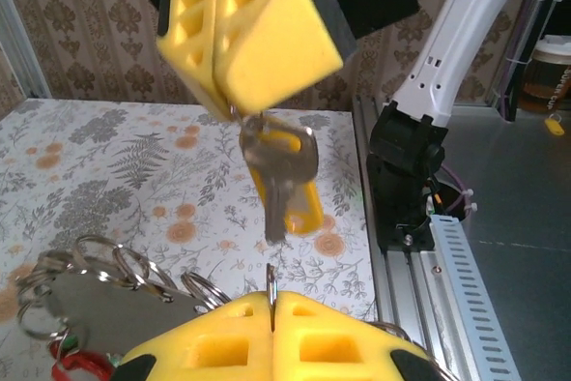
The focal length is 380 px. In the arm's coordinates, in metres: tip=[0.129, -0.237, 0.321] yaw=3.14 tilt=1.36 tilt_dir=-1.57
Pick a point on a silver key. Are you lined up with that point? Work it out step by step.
Silver key: at (276, 187)
Where the gripper would land if lowered vertically: below the picture
Gap right in the picture: about 0.002 m
Gap up in the picture: about 0.037 m
Picture right, in the arm's axes = (cos(yaw), sin(yaw)) = (cos(3.14), sin(3.14)) = (-1.000, 0.002)
Picture up, in the arm's axes = (-sin(yaw), cos(yaw)) = (-0.002, -1.000)
Move = gap right * picture right + gap up * picture up = 0.002 * (-1.000, 0.002) + 0.037 * (-0.002, -1.000) = (-0.002, -0.037) m
Target = tip + move = (0.129, -0.237) + (-0.002, -0.037) = (0.127, -0.274) m
Length of the move = sqrt((-0.002)^2 + (-0.037)^2) = 0.037 m
Lined up (within 0.02 m)? 0.037 >= 0.02, so no
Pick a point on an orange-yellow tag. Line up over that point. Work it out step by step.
Orange-yellow tag: at (309, 210)
Where the gripper would land if lowered vertically: below the picture
Gap right in the picture: about 0.013 m
Gap up in the picture: about 0.038 m
Picture right, in the arm's axes = (cos(yaw), sin(yaw)) = (cos(3.14), sin(3.14)) = (-1.000, 0.002)
Picture up, in the arm's axes = (-sin(yaw), cos(yaw)) = (-0.002, -1.000)
Move = gap right * picture right + gap up * picture up = 0.013 * (-1.000, 0.002) + 0.038 * (-0.002, -1.000) = (-0.013, -0.038) m
Target = tip + move = (0.129, -0.237) + (-0.013, -0.038) = (0.116, -0.275) m
Length of the move = sqrt((-0.013)^2 + (-0.038)^2) = 0.040 m
Lined up already (within 0.02 m)? 0.040 >= 0.02, so no
